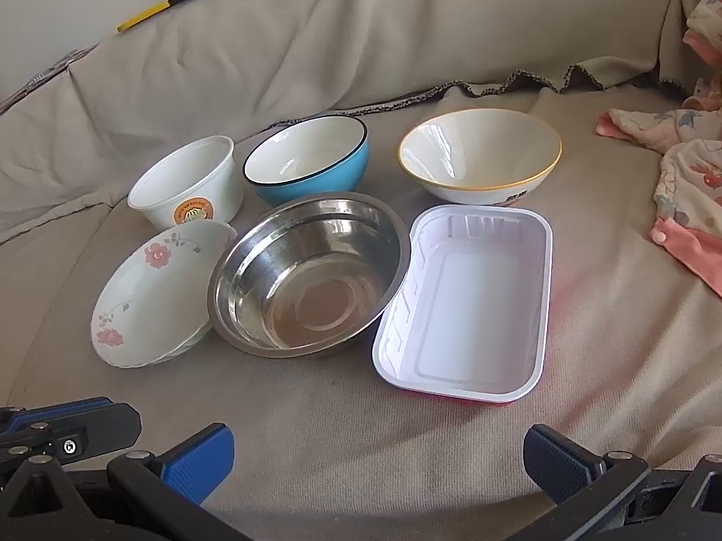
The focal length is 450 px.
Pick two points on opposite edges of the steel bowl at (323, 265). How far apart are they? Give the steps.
Actual size ≈ 16.5 cm
Edge pixels: (233, 345), (388, 208)
Apparent size = √((388 - 233)² + (345 - 208)²) = 207 px
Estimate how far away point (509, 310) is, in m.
0.34
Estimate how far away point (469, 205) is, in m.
0.36
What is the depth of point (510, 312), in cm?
34.0
